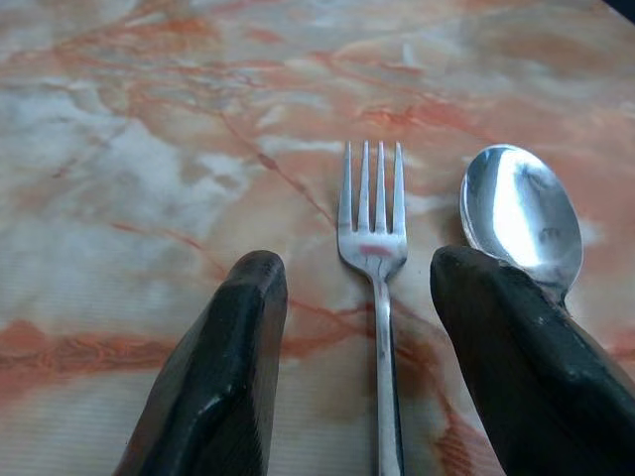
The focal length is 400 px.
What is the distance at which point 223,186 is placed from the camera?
16.0 centimetres

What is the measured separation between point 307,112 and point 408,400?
0.144 m

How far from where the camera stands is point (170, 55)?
9.48 inches

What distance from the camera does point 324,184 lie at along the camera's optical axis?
16.1 centimetres

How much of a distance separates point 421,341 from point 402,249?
0.108 ft

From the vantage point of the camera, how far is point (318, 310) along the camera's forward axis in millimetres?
121

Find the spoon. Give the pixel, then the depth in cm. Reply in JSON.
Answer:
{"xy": [521, 212], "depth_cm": 13.4}

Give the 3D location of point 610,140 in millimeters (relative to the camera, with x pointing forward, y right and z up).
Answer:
(190, 139, 46)

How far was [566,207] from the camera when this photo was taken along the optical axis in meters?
0.131

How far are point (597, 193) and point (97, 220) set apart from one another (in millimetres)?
195

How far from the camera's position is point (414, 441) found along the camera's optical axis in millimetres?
97

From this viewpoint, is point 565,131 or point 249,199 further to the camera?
point 565,131

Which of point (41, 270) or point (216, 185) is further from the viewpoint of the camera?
point (216, 185)

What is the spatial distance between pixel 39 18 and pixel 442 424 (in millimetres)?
344

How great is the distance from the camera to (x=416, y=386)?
0.347ft

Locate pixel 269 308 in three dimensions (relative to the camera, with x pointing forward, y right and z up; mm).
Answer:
(82, -10, -15)

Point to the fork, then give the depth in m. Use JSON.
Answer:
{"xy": [376, 233], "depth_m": 0.140}

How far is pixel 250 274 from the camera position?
0.087 meters

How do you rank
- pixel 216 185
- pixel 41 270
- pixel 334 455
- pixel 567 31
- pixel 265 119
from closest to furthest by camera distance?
pixel 334 455, pixel 41 270, pixel 216 185, pixel 265 119, pixel 567 31
